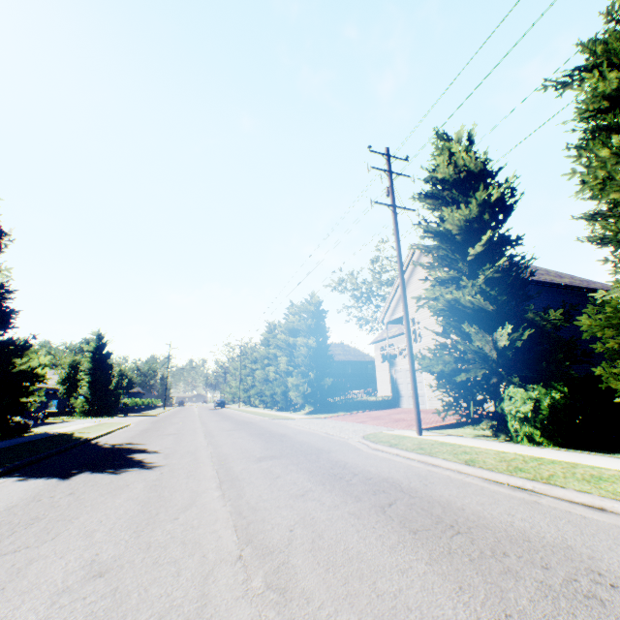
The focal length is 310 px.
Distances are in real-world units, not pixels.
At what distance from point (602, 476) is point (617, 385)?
10.1 feet

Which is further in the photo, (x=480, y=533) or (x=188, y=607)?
(x=480, y=533)

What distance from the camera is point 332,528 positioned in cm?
355

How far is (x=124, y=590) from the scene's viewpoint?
8.16 feet

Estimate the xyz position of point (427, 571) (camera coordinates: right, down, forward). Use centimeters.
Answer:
(100, 222, 264)

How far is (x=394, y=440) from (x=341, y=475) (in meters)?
4.24

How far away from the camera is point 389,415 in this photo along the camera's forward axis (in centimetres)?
1920

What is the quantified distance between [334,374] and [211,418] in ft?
127

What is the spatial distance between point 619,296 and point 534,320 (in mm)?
2555

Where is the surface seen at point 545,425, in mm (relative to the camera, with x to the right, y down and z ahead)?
(5972, 2931, 7848)

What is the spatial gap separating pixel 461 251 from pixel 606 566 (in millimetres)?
11168

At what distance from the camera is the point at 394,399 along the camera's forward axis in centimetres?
2372

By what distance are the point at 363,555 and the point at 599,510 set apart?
331cm

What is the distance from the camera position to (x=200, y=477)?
610 centimetres

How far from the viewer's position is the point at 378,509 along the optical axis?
162 inches

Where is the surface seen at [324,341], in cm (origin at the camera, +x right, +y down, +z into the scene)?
(127, 285, 2809)

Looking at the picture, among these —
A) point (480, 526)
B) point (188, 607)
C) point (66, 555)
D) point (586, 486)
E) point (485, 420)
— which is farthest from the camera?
point (485, 420)

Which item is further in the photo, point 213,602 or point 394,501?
point 394,501

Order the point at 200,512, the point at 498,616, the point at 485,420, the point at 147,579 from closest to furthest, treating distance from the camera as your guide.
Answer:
the point at 498,616 < the point at 147,579 < the point at 200,512 < the point at 485,420

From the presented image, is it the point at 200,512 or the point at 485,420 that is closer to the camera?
the point at 200,512

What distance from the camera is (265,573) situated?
2.66 m

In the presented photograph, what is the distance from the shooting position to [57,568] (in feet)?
9.37

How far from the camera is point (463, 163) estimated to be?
38.9 ft
